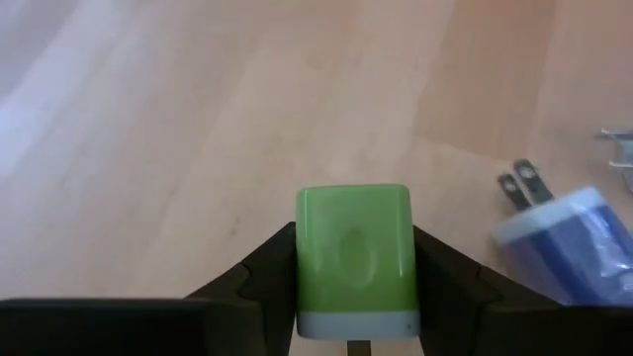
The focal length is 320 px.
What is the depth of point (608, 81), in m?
0.14
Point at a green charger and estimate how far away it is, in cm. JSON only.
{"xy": [354, 225], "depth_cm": 8.4}
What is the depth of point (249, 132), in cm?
15.9
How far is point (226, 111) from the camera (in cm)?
16.5
